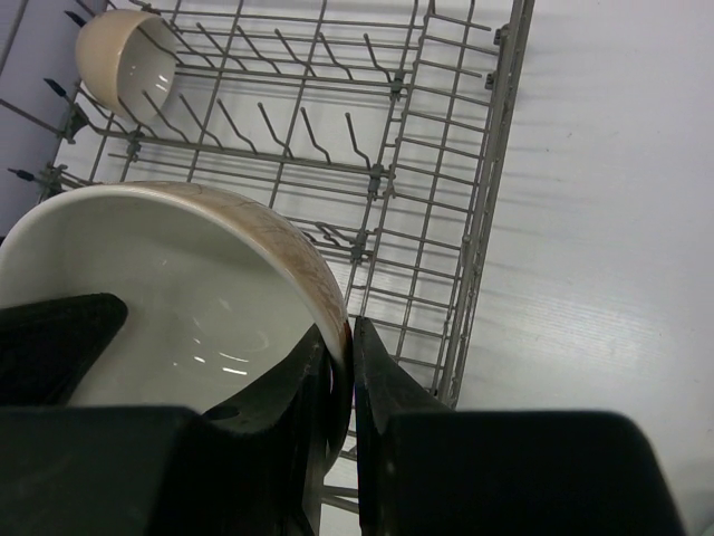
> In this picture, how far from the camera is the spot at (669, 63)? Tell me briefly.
44.7cm, roughly.
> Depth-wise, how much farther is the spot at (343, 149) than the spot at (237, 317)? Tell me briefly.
31.6cm farther.
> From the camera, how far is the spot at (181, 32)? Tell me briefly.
54.8cm, roughly.
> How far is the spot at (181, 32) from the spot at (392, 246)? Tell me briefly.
About 38.5cm apart.
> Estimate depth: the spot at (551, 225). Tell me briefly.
Somewhere near 44.8cm.
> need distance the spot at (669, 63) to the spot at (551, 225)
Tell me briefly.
Approximately 20.6cm.
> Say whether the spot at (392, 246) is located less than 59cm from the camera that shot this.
Yes
